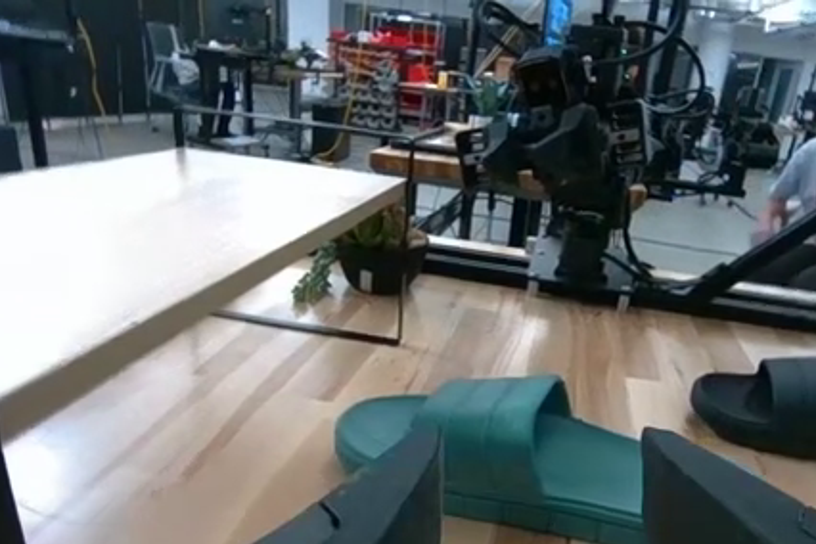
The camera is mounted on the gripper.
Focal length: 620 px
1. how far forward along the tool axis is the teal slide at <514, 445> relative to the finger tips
The approach-axis offset between the TCP and the teal slide at <514, 445> is 217 millimeters.
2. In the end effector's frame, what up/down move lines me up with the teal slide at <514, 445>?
The up/down offset of the teal slide at <514, 445> from the tool axis, in gripper coordinates, is 116 millimeters down.
